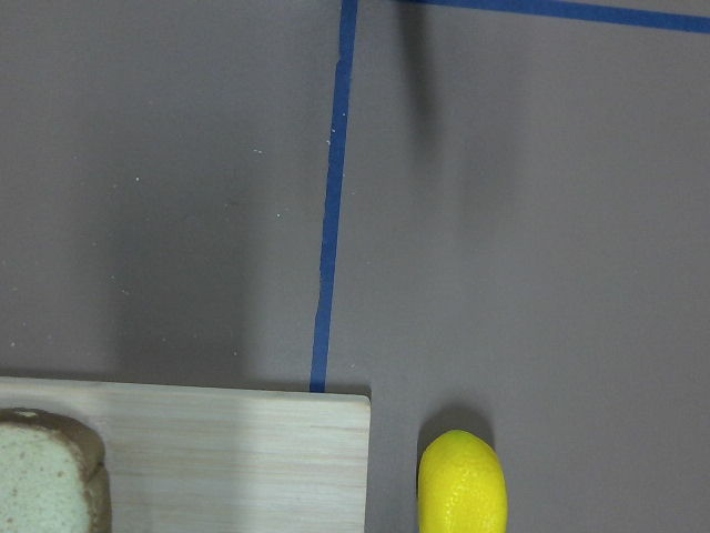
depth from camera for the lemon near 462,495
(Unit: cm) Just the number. 30.1
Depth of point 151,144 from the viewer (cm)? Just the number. 32.2
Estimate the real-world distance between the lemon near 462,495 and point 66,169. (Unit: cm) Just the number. 31.3
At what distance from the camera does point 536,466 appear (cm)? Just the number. 34.2
